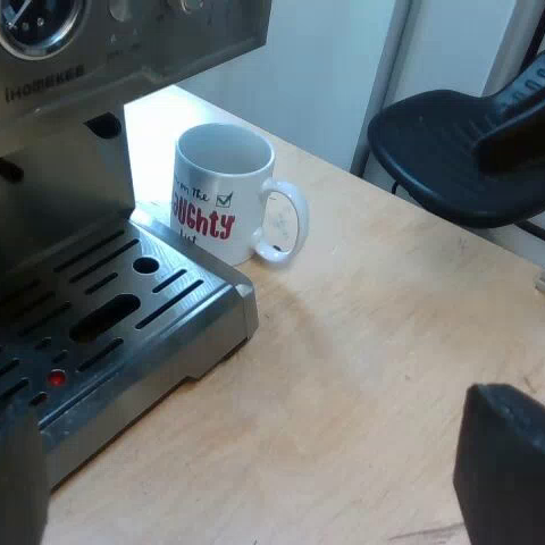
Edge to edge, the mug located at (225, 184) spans 0.10 meters.
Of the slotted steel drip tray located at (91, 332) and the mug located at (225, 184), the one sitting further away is the mug.
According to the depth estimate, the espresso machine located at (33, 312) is 0.44 meters from the camera.
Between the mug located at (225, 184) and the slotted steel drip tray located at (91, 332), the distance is 0.16 meters.
